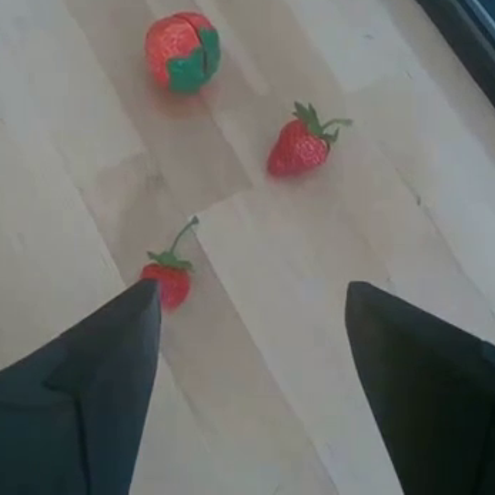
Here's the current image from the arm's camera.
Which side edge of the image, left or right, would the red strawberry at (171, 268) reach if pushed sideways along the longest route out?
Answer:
right
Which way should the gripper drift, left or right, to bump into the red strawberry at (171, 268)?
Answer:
left
